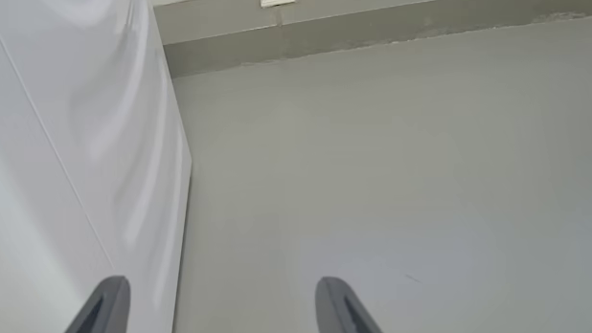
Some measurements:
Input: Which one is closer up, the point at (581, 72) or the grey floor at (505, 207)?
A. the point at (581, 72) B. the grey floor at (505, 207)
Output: B. the grey floor at (505, 207)
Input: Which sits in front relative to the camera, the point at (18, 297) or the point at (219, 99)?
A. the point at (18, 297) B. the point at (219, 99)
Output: A. the point at (18, 297)
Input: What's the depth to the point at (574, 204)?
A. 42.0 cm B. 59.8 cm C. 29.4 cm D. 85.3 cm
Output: B. 59.8 cm
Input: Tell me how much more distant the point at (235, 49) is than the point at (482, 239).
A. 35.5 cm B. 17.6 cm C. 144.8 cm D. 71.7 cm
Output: A. 35.5 cm
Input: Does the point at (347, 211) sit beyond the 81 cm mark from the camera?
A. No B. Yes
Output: A. No
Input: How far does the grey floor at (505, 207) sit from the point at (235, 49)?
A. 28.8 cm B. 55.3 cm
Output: B. 55.3 cm
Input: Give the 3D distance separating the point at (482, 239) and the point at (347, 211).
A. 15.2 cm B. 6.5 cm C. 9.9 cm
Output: A. 15.2 cm
